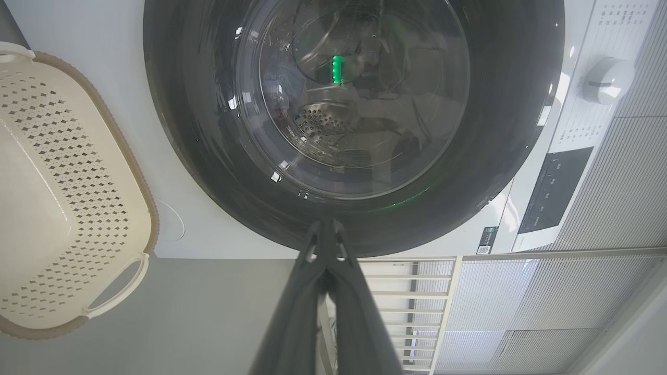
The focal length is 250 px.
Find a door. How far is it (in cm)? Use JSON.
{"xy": [208, 171], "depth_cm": 33.6}
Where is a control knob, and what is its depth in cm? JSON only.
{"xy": [607, 80], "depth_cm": 27.7}
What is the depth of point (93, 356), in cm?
39.3
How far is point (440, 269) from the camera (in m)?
1.473
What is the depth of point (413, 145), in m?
0.342
